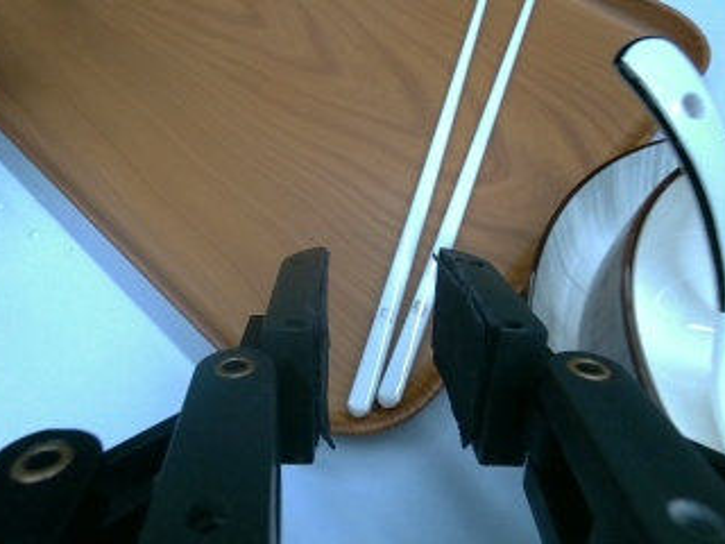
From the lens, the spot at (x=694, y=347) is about 128 mm away.
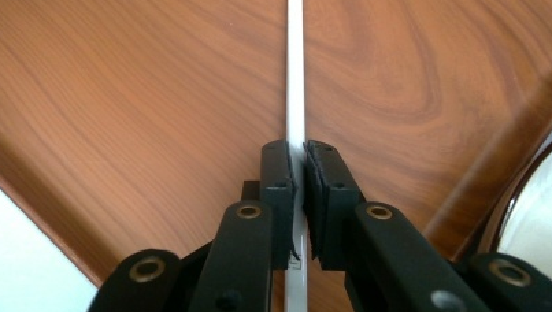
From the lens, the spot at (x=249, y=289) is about 49 mm away.
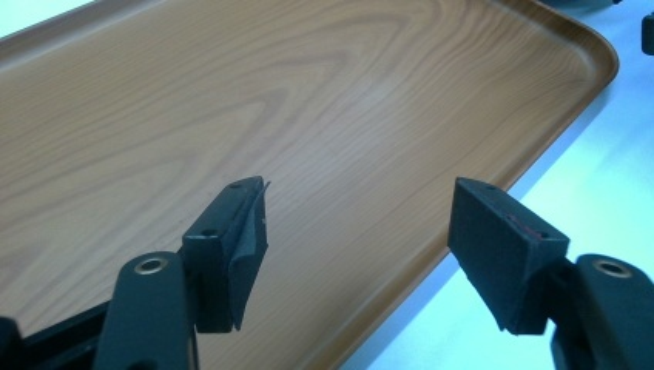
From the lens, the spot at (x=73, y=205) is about 160 mm away.
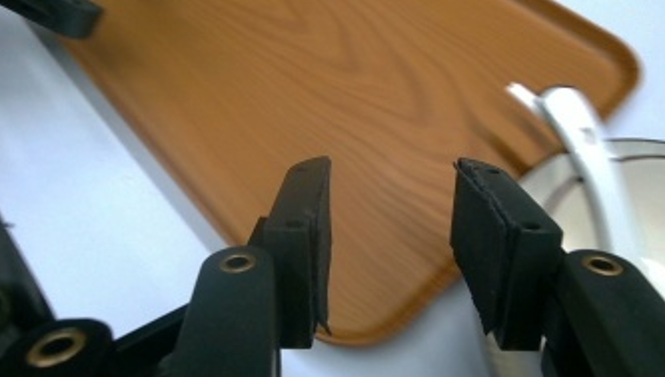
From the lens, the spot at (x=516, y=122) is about 244 mm away.
